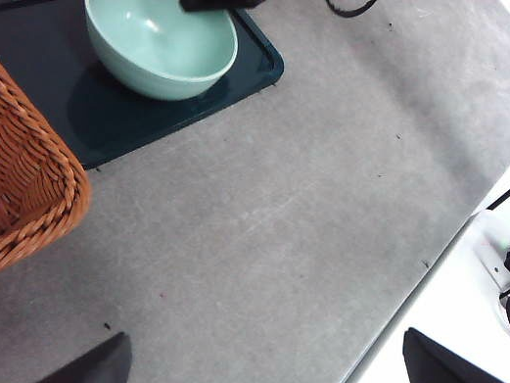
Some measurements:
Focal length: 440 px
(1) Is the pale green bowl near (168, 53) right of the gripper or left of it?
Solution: left
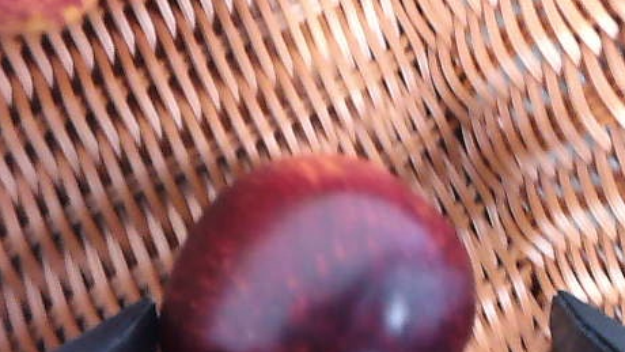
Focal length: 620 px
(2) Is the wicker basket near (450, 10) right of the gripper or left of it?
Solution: right
